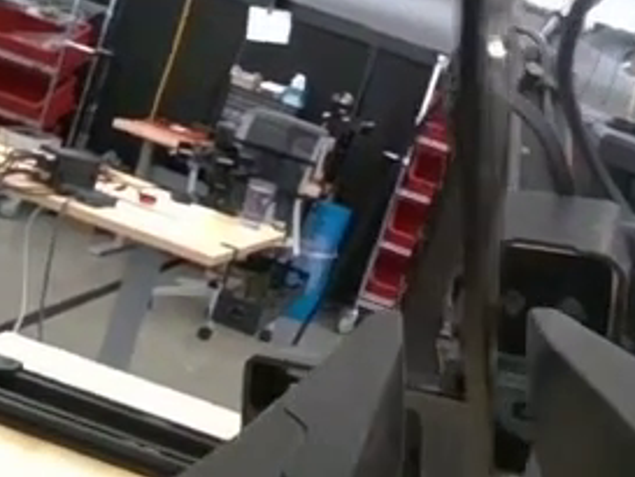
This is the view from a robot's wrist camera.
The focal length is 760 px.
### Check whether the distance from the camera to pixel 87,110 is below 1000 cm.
Yep

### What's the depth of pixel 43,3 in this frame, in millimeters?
4824 mm

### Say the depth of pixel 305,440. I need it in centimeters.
6.8 cm

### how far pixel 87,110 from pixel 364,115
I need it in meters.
1.754 m

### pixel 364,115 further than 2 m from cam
Yep

